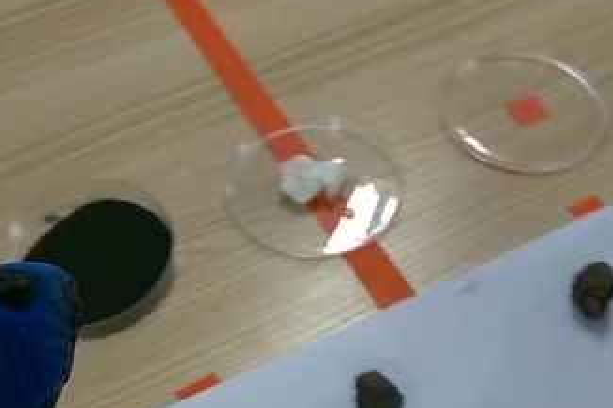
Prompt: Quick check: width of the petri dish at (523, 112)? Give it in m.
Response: 0.094 m

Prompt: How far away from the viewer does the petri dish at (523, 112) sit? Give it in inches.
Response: 16.5 in

